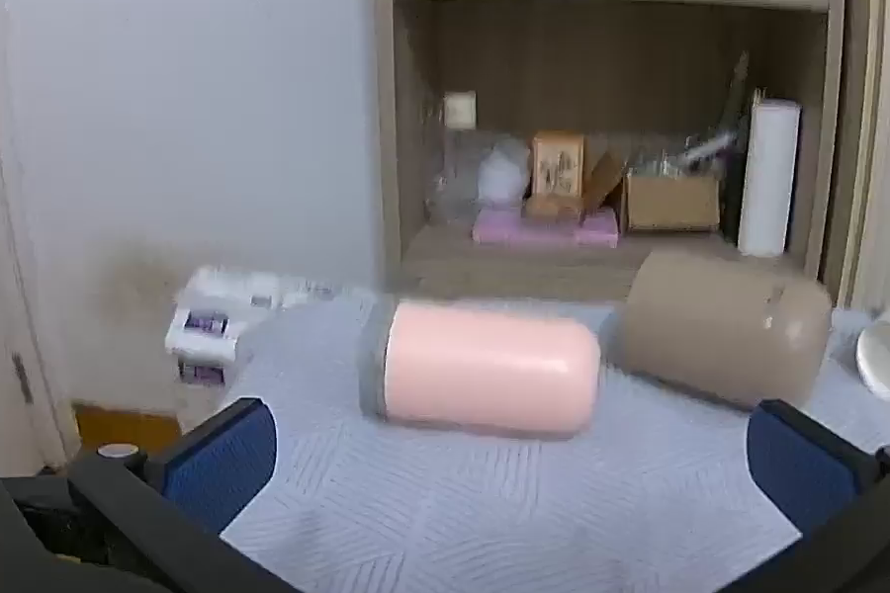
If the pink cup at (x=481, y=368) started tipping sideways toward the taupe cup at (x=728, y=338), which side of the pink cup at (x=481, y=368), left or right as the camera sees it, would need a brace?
right
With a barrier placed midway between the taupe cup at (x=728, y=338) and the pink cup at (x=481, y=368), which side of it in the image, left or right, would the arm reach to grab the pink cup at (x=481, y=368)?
left
